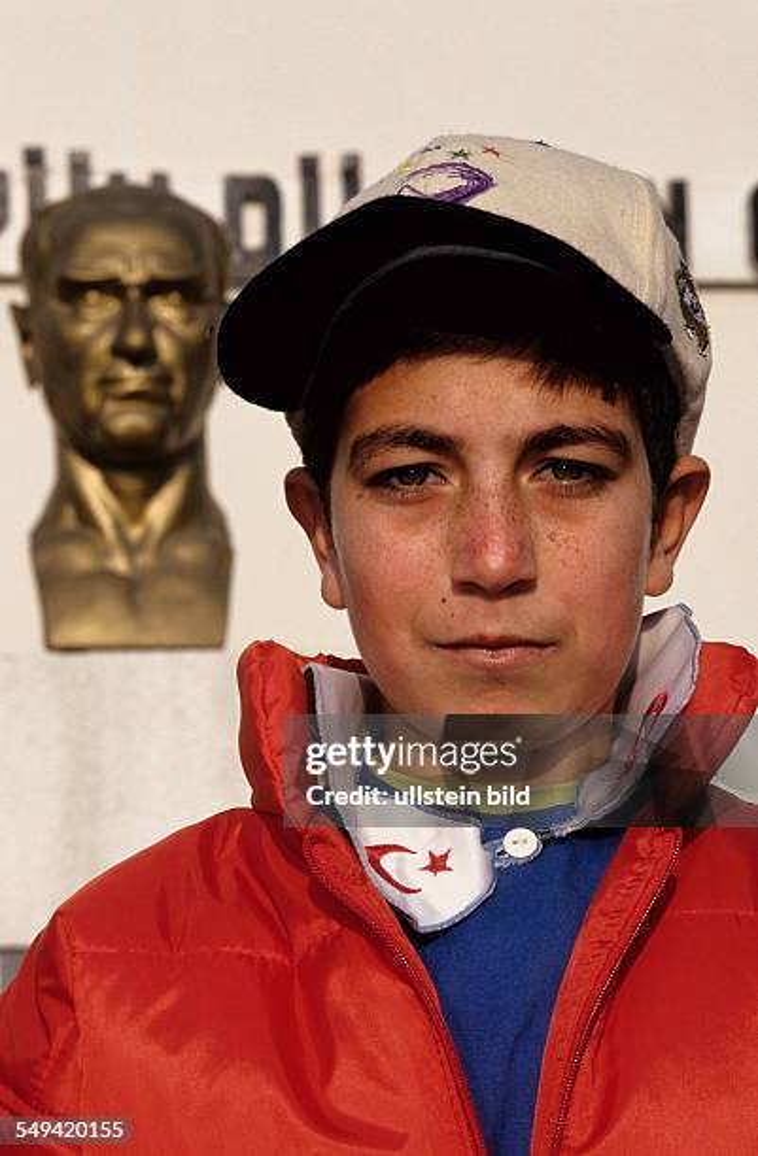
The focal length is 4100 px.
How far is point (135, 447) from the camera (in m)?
2.934
